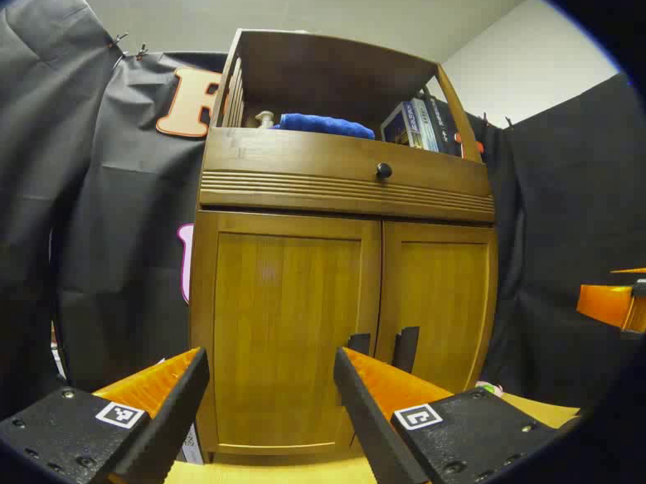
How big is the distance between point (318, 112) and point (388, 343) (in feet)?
2.465

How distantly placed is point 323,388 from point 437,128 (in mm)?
612

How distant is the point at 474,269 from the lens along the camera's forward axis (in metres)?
0.347

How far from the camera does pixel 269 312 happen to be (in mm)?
261

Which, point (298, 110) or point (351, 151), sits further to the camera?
point (298, 110)

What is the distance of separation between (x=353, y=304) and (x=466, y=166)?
0.302 meters

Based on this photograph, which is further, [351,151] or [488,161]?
[488,161]

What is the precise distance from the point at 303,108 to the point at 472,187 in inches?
23.13

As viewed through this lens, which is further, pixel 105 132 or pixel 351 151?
pixel 105 132

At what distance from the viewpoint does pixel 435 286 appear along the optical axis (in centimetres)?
32.3

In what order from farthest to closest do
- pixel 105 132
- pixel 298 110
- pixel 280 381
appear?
pixel 298 110, pixel 105 132, pixel 280 381

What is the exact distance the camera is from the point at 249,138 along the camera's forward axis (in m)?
0.270

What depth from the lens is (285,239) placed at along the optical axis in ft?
0.890

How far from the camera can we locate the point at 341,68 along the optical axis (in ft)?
1.831

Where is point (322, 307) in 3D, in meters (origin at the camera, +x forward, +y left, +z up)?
(0.278, -0.001, -0.080)

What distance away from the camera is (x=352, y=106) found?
0.715 meters

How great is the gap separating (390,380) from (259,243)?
0.646 ft

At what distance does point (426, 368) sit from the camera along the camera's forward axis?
12.39 inches

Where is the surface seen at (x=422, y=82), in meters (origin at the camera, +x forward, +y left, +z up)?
(0.586, -0.309, 0.496)

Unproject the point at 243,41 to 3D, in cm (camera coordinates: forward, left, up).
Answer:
(44.2, 16.1, 54.8)

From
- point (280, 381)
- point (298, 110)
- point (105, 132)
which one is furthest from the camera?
point (298, 110)

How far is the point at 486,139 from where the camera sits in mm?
900

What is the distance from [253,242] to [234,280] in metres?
0.048
